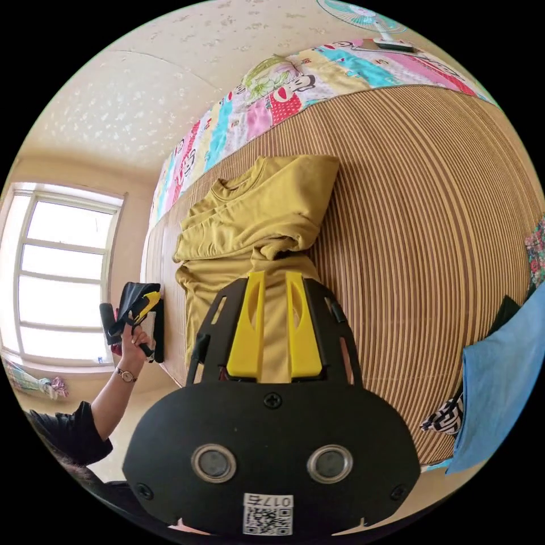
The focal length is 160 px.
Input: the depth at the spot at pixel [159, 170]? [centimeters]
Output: Roughly 123.1 centimeters.
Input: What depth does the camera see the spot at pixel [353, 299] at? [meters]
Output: That's 0.190 meters.
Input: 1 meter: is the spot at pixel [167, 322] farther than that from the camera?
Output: No.
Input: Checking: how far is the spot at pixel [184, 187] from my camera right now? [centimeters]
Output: 61.2 centimeters or so.
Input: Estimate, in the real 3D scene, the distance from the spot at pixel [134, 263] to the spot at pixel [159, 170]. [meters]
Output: My estimate is 1.045 meters.
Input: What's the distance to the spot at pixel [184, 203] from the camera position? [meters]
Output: I'd estimate 0.569 meters.
